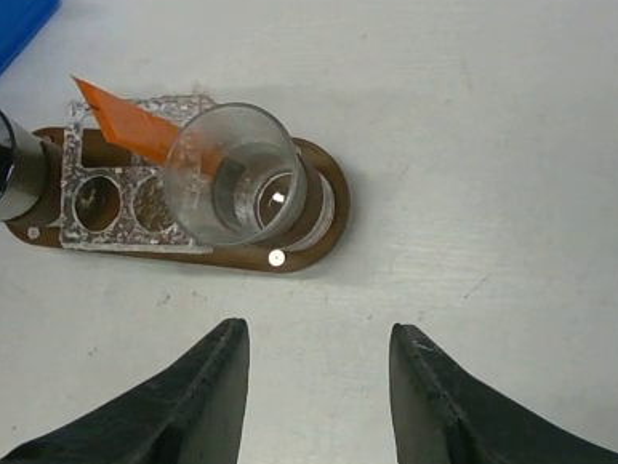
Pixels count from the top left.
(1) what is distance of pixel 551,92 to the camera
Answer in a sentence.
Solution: Pixel 551,92 appears at a camera distance of 17.4 inches.
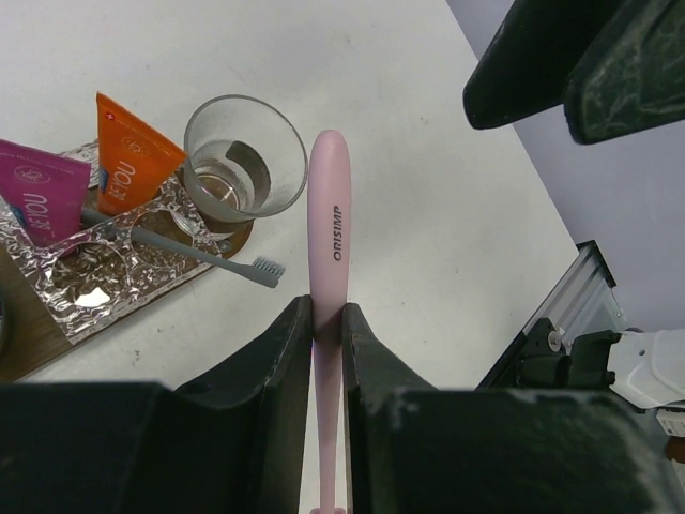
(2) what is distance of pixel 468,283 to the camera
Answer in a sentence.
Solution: Pixel 468,283 appears at a camera distance of 21.7 inches.
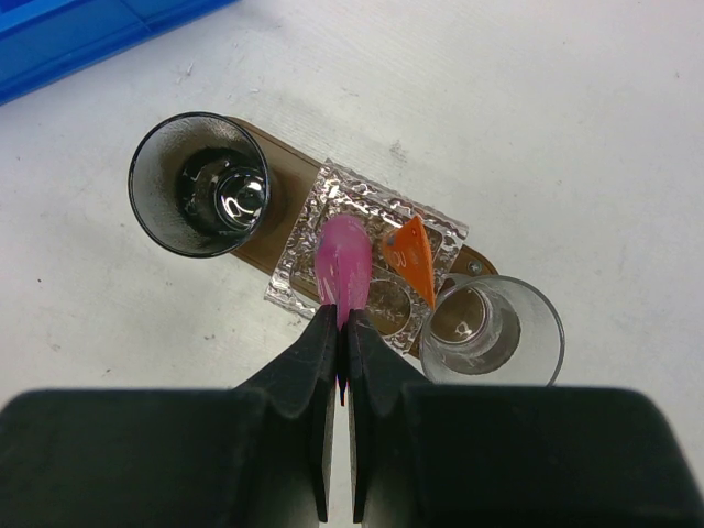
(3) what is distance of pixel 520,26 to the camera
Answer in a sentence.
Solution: Pixel 520,26 appears at a camera distance of 14.3 inches.
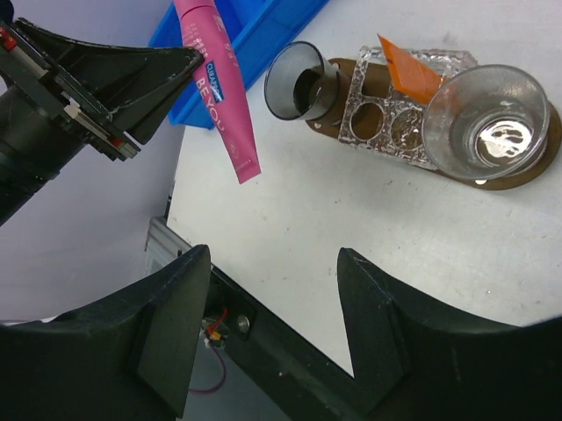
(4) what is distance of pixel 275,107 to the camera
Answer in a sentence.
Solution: Pixel 275,107 appears at a camera distance of 15.3 inches.
